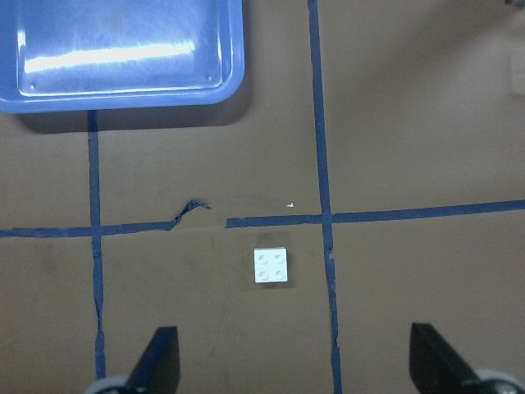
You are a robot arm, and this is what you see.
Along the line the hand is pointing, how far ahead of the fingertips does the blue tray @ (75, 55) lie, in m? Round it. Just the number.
0.26
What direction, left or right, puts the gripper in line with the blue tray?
left
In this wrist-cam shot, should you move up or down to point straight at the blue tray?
up
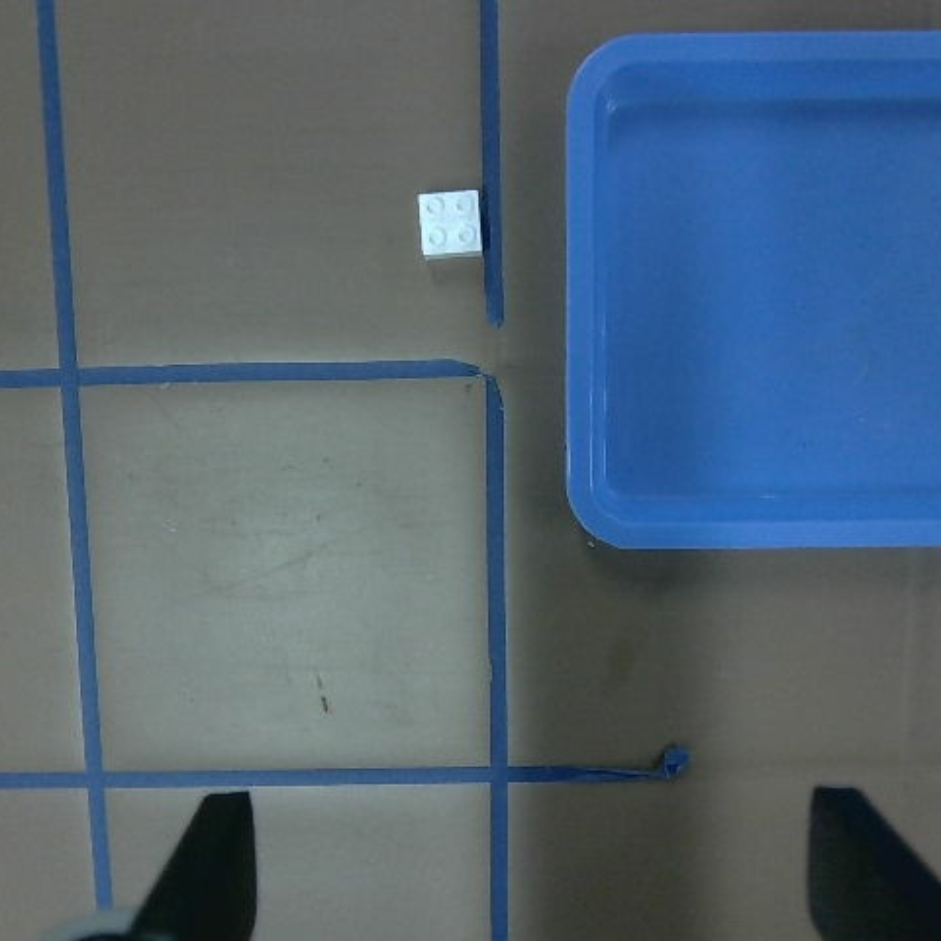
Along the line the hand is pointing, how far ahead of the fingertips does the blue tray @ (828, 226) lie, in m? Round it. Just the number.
0.36
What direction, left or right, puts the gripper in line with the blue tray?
right
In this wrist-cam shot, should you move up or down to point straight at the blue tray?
up
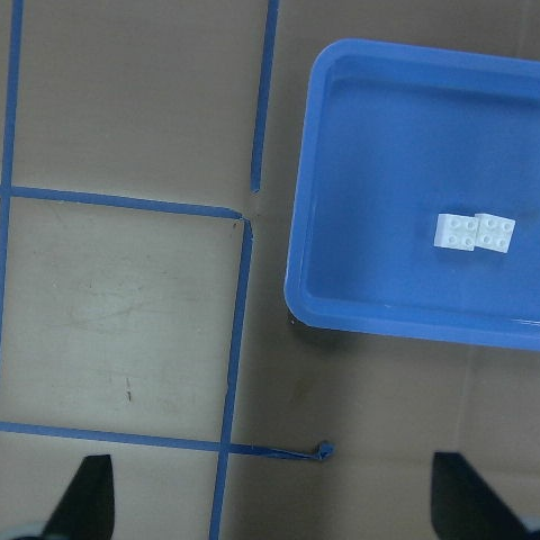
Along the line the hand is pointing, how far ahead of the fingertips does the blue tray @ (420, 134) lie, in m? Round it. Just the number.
0.36
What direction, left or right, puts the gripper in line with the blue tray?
right
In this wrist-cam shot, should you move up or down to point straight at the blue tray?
up
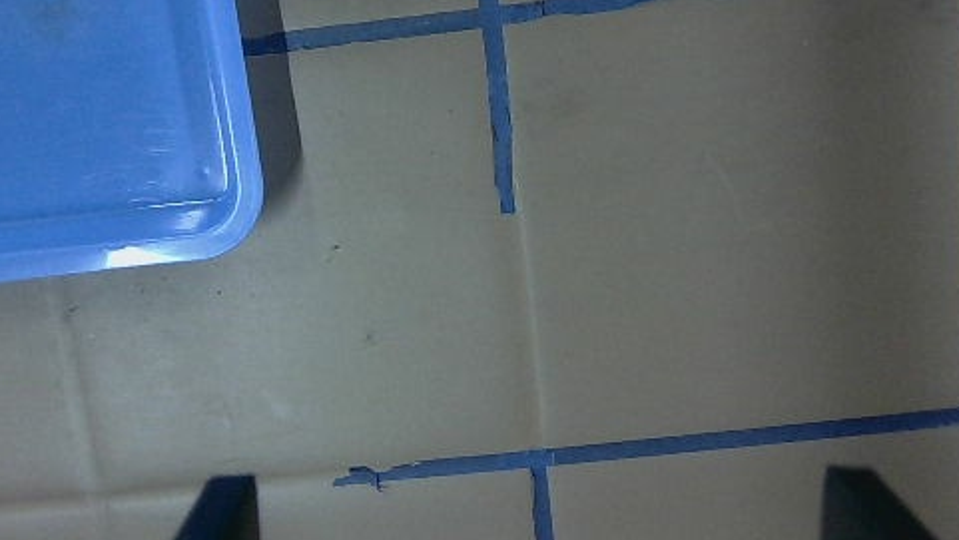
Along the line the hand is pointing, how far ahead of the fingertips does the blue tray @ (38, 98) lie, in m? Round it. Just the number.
0.32
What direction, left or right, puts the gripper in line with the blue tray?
left
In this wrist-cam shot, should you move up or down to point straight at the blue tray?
up
